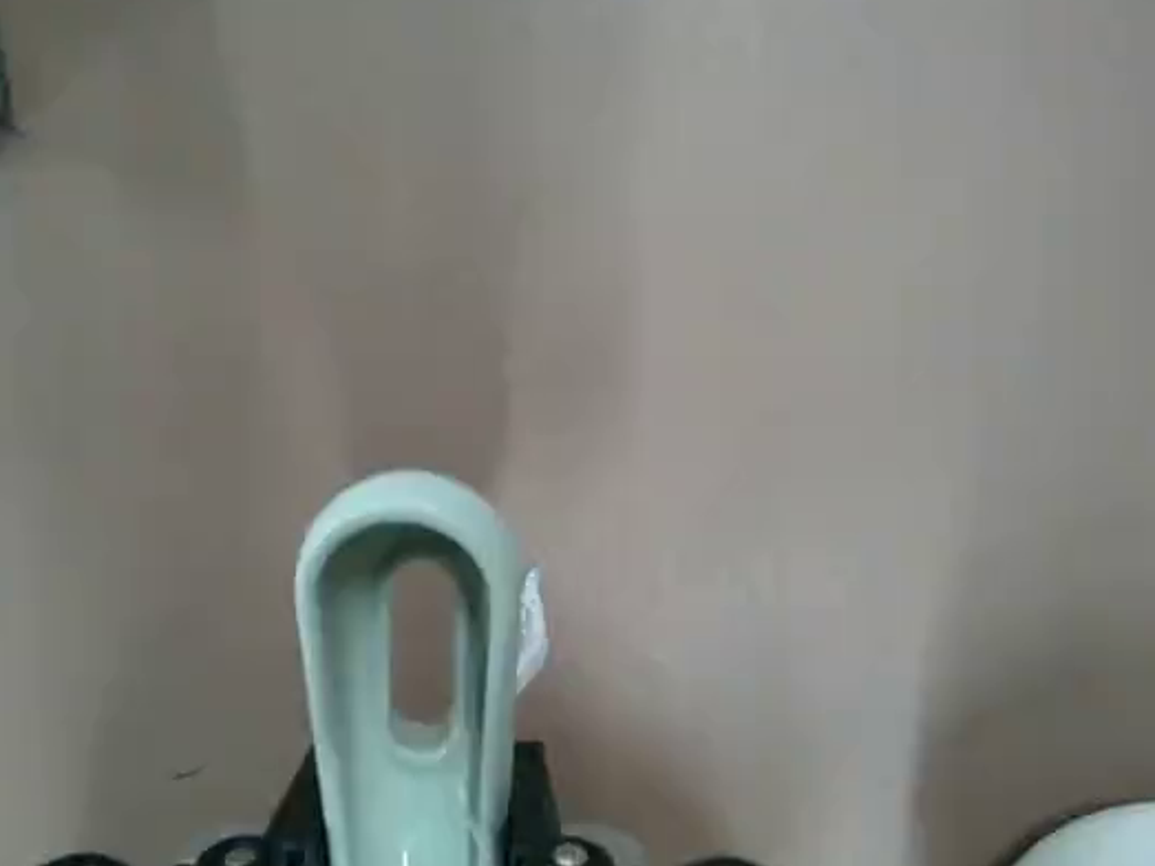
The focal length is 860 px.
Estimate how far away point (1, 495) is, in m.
0.27
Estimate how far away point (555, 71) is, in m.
0.23
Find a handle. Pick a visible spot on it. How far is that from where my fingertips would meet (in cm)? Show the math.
Where the fingertips would meet: at (430, 787), depth: about 15.6 cm
Handle: at (411, 794), depth: about 15.3 cm
Forward = object depth - fingertip depth = 15.3 - 15.6 = -0.3 cm
Right of the fingertips: about -0.3 cm
Down from the fingertips: about 0.0 cm
Total distance = sqrt(forward^2 + right^2 + down^2) = sqrt((-0.3)^2 + (-0.3)^2 + 0.0^2) = 0.4 cm
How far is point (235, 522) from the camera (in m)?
0.26
